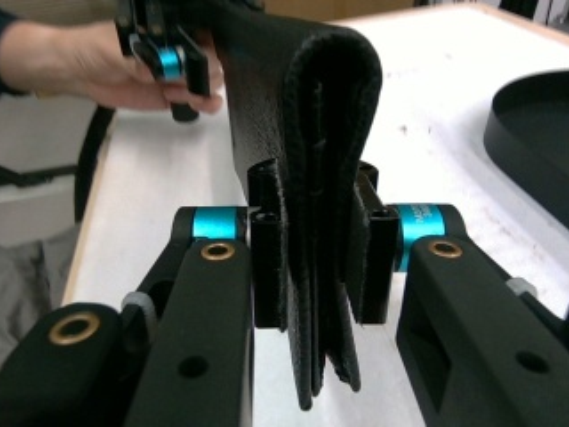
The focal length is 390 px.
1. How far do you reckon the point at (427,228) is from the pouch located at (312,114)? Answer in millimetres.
35
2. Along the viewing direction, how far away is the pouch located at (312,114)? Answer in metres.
0.078
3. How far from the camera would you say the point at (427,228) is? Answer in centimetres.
8.4
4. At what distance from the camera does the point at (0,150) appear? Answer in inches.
60.3
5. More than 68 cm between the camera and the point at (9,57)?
no
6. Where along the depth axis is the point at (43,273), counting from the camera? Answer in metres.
0.331
